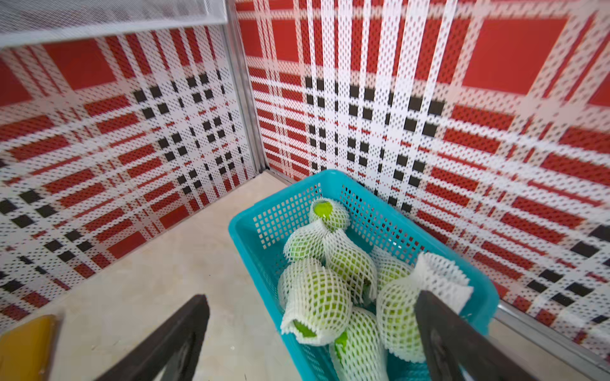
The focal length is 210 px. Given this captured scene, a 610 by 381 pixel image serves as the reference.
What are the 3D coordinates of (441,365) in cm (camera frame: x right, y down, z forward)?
(5.2, 6.5, 8.3)

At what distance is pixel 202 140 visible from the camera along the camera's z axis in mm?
568

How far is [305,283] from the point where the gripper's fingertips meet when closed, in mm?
189

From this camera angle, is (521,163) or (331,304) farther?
(521,163)

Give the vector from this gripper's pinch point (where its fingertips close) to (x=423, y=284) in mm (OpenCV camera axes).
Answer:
(130, 51, 146)

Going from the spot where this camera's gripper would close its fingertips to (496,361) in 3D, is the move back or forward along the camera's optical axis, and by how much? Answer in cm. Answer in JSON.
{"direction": "back", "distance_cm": 3.4}

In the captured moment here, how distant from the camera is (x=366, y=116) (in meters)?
0.402

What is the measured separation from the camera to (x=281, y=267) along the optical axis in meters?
0.428

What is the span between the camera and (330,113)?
17.93 inches

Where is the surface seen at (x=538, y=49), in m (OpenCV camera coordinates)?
(0.244, -0.136, 0.225)

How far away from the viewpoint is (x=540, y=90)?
0.239 meters

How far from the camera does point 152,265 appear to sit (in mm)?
454

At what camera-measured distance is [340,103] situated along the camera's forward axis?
426 millimetres

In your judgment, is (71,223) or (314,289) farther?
(71,223)

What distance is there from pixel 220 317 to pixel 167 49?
0.500m

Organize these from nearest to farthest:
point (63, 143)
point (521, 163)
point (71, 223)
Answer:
point (521, 163), point (63, 143), point (71, 223)

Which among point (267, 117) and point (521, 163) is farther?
point (267, 117)

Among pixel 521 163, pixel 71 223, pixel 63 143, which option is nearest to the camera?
pixel 521 163

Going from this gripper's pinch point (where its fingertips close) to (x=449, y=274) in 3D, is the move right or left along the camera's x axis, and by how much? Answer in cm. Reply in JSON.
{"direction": "right", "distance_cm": 15.1}

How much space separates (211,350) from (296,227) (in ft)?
0.819

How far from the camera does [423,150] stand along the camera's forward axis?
366 mm

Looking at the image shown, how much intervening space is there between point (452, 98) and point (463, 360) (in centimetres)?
32.2

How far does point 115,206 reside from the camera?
1.572 feet

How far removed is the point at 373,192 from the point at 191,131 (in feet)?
1.543

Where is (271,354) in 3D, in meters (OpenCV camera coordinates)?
(-0.055, 0.241, 0.328)

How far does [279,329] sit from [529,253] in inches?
15.60

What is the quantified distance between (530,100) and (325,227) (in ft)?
1.086
